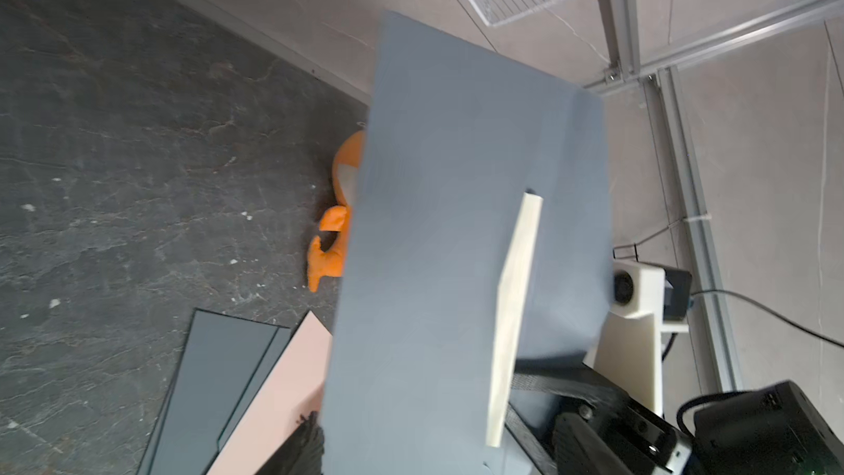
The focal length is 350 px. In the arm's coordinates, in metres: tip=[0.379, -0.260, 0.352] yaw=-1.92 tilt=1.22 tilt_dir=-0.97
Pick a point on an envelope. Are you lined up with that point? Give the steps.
Envelope: at (429, 296)
Going straight down, the gripper lands at: (61, 417)
Offset right in the image ≈ 0.049 m
Offset up in the image ≈ 0.054 m
Image right, in the arm's axes = (cos(yaw), sin(yaw)) = (cos(-1.92), sin(-1.92)) = (-0.342, -0.940)
Image up, in the arm's axes = (-sin(yaw), cos(yaw)) = (0.940, -0.342)
Move = offset right · image right + offset up · image up = 0.049 · (-0.342, -0.940) + 0.054 · (0.940, -0.342) = (0.034, -0.065) m
New position = tip + move = (0.379, -0.260) + (0.034, -0.065) = (0.413, -0.325) m
Length of the move = √(0.034² + (-0.065)²) = 0.073 m
Lined up (within 0.02 m)? 0.073 ≥ 0.02, so no
